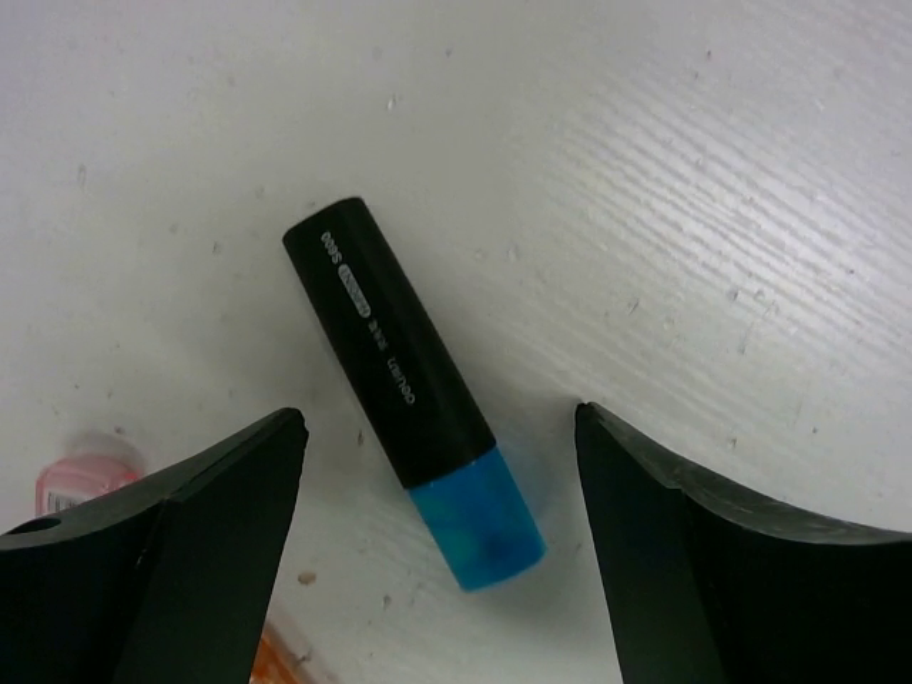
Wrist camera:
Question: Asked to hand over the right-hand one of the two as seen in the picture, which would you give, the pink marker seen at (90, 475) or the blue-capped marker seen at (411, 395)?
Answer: the blue-capped marker

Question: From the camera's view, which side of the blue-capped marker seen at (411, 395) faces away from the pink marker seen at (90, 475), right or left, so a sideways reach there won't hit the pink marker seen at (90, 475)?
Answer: right

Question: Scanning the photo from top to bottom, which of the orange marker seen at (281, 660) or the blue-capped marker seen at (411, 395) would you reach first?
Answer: the blue-capped marker

